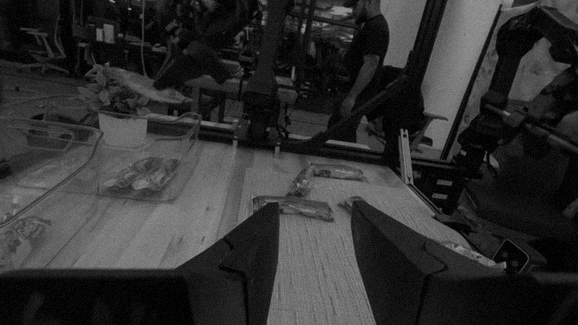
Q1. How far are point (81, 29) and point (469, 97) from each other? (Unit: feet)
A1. 17.8

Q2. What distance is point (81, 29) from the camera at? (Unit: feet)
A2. 14.5

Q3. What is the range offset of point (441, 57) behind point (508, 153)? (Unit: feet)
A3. 4.2

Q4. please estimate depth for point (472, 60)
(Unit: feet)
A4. 9.8

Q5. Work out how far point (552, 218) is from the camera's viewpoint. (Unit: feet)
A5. 5.5

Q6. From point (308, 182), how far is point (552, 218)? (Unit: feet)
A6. 6.1

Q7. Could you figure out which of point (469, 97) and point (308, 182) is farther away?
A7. point (469, 97)

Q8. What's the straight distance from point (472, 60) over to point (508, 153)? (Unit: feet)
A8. 4.7

